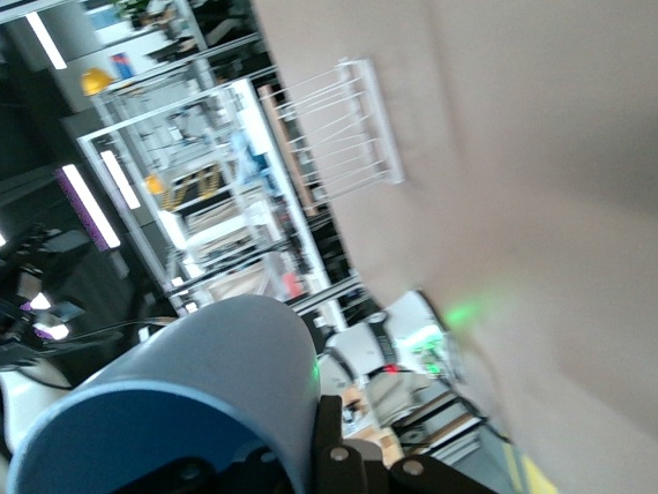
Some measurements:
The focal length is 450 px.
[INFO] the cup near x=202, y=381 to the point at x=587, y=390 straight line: 60cm
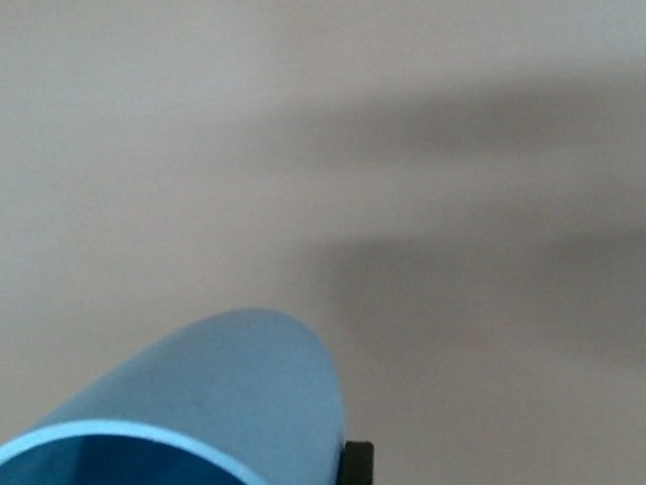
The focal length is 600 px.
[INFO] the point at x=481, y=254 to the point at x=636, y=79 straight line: 10cm
